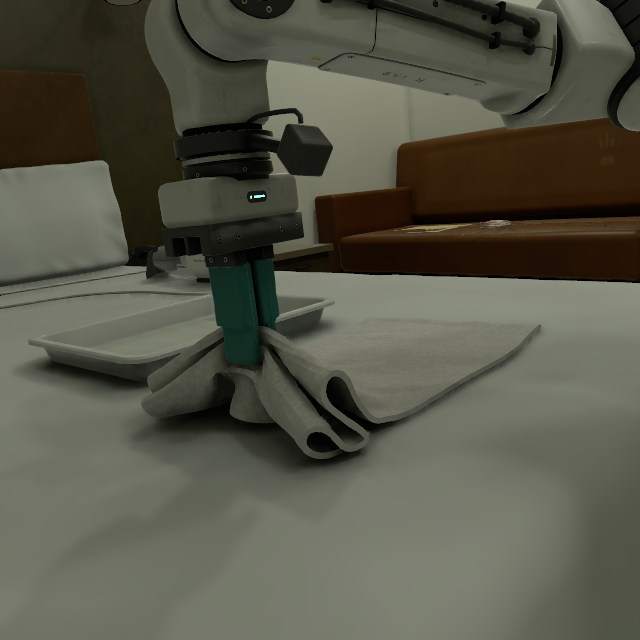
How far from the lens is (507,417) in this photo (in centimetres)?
43.9

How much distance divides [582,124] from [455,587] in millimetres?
2611

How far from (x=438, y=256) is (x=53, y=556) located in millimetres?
2200

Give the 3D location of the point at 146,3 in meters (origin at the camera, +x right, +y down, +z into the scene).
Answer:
(-0.624, -1.138, 2.165)

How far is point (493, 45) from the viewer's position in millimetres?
395

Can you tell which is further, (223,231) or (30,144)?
(30,144)

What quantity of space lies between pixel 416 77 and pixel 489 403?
0.811 feet

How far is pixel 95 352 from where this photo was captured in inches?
24.80

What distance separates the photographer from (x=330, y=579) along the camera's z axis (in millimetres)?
275

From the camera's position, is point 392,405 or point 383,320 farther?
point 383,320

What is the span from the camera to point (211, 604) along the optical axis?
265 millimetres

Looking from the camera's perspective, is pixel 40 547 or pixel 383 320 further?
pixel 383 320

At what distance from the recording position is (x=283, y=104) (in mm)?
2684

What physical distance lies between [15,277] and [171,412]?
1.496 metres

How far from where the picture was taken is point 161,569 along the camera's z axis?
0.296m

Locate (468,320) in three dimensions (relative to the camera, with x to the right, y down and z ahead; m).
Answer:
(0.184, 0.001, 0.747)

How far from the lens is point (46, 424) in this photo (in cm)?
52.7

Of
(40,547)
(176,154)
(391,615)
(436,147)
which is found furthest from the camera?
(436,147)

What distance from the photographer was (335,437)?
14.97 inches

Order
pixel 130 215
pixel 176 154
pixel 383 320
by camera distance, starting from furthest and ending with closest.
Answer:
pixel 130 215, pixel 383 320, pixel 176 154

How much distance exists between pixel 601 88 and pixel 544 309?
1.184 feet

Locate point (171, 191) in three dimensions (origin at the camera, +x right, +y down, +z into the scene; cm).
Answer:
(-9.8, -8.5, 39.9)

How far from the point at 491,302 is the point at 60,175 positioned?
1.580m
